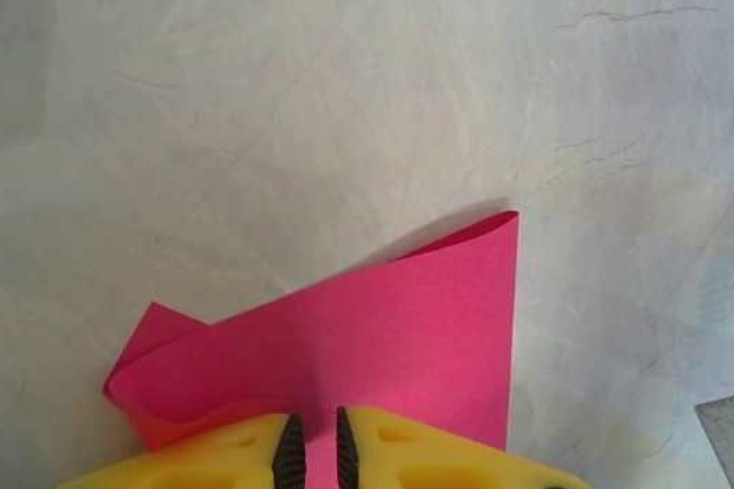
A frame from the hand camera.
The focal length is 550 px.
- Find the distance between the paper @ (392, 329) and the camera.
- 9.9 centimetres
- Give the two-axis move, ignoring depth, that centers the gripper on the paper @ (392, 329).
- 1.4 centimetres to the right, 1.2 centimetres up
